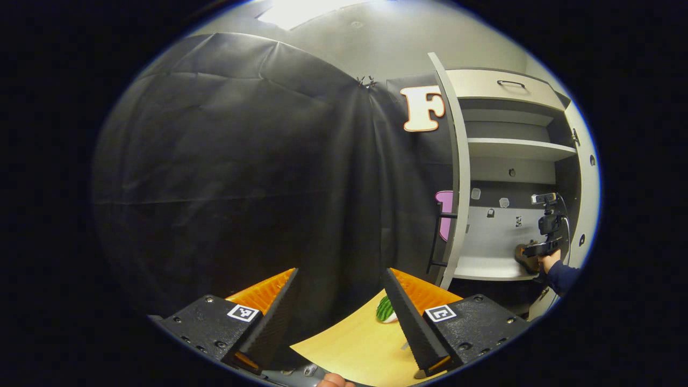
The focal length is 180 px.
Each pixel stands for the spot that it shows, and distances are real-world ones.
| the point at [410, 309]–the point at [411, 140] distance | 0.88 m |
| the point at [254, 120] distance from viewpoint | 0.39 m |
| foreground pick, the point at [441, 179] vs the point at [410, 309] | The point at [410, 309] |
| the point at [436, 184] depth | 0.73 m |
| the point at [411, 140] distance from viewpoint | 0.80 m |
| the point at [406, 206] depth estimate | 0.82 m |
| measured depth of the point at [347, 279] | 0.72 m |
